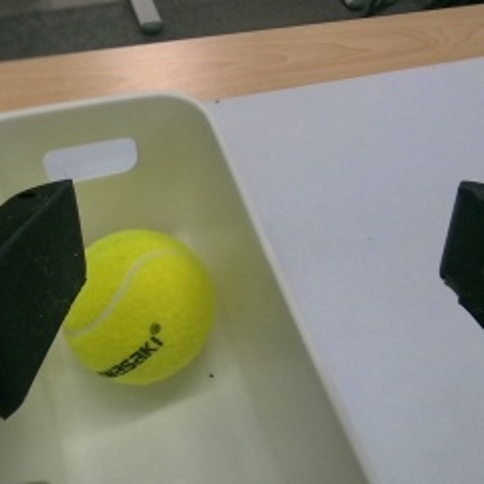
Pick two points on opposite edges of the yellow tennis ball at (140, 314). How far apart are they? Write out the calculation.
Real size ≈ 6.4 cm
Endpoints: (118, 382), (167, 237)
Apparent size = √((167 − 118)² + (382 − 237)²) = 153 px
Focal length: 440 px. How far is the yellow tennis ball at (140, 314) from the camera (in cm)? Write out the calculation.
Depth = focal length × real size ÷ apparent size = 440 × 6.4 ÷ 153 = 18.4 cm
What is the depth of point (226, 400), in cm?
21.1
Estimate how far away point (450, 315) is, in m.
0.252
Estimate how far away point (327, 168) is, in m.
0.301
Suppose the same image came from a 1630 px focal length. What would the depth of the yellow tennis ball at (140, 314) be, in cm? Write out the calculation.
Depth = focal length × real size ÷ apparent size = 1630 × 6.4 ÷ 153 = 68.2 cm
